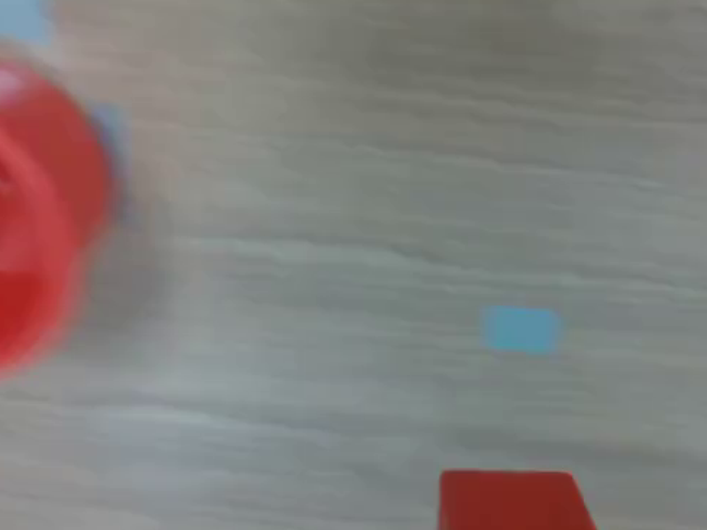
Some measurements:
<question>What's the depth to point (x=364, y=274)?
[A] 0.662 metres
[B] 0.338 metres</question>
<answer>[B]</answer>
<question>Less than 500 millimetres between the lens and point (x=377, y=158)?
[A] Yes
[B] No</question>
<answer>[A]</answer>
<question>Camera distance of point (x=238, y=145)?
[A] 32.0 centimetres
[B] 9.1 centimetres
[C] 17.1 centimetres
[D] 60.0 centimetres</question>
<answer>[A]</answer>
